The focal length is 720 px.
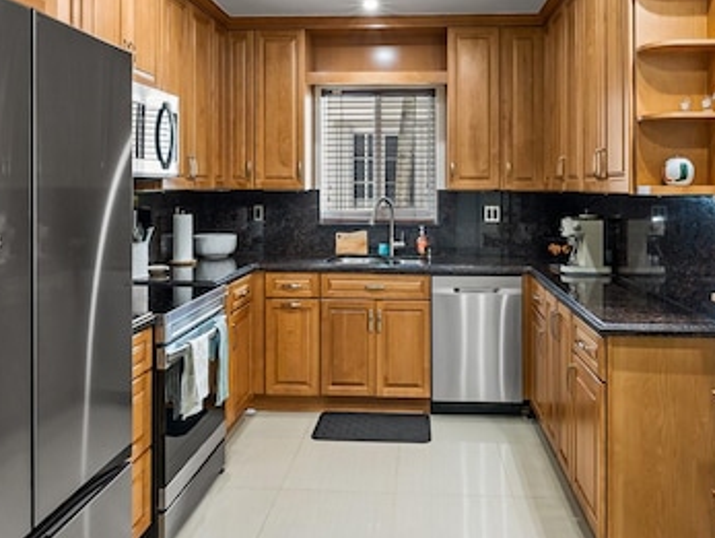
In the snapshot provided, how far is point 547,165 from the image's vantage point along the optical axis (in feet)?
14.7

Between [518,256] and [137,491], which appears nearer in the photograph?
[137,491]

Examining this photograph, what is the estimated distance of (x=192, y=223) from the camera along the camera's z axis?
15.1ft

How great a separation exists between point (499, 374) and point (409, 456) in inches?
35.9

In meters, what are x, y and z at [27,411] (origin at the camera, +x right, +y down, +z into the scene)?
(-0.66, 0.28, 1.49)

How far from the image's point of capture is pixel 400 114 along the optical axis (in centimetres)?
496

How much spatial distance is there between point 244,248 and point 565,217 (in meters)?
2.22

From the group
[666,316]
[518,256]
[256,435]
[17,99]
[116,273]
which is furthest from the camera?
[518,256]

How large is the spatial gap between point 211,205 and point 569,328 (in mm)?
2873

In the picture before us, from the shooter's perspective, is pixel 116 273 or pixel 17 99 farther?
pixel 116 273

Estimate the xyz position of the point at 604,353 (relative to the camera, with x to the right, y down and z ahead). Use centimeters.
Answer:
(87, 30, 250)

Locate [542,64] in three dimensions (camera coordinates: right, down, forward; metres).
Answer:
(1.19, -1.31, 4.49)

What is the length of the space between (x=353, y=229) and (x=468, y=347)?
48.9 inches

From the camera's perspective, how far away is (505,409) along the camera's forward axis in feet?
14.5

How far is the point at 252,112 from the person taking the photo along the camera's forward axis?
4700 millimetres

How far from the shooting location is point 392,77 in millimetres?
4728

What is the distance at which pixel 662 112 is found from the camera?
8.73 ft

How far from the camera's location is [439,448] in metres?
3.86

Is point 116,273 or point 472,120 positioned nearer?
point 116,273

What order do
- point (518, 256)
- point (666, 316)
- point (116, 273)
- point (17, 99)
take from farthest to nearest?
point (518, 256) > point (666, 316) > point (116, 273) > point (17, 99)

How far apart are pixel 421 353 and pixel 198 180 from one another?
5.50ft

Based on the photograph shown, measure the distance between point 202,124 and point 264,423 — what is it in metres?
1.81

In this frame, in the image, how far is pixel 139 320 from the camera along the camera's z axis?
262 centimetres
